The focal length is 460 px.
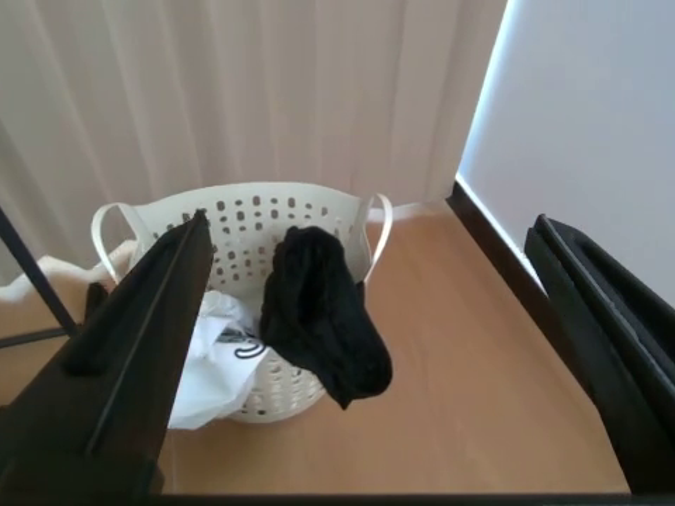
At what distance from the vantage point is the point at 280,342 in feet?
2.017

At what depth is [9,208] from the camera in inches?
38.87

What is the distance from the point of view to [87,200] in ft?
3.347

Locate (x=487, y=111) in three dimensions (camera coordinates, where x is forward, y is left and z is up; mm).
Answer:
(1129, -373, 351)

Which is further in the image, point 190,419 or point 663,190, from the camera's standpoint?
point 663,190

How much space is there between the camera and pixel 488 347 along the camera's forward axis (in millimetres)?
1044

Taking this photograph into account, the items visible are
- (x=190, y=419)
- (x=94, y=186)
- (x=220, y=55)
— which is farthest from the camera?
(x=94, y=186)

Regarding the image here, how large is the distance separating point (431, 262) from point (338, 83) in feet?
1.720

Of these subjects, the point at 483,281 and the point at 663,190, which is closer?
the point at 663,190

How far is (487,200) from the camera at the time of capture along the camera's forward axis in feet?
3.953

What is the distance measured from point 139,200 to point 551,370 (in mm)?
1013

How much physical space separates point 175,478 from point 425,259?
78.1 cm

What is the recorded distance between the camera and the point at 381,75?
1.008 meters

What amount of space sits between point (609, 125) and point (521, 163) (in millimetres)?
255

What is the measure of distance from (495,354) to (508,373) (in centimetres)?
4.9

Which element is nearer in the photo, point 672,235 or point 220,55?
point 672,235

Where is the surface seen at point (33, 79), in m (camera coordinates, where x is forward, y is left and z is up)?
(0.819, 0.551, 0.315)

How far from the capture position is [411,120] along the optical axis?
1125mm

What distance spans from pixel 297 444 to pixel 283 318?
376mm

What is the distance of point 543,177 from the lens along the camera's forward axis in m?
0.992

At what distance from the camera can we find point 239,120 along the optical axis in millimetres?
979

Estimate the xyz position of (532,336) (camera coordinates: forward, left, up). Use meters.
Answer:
(1.073, -0.461, -0.198)

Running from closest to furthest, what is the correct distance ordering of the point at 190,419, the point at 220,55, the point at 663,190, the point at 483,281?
the point at 190,419, the point at 663,190, the point at 220,55, the point at 483,281
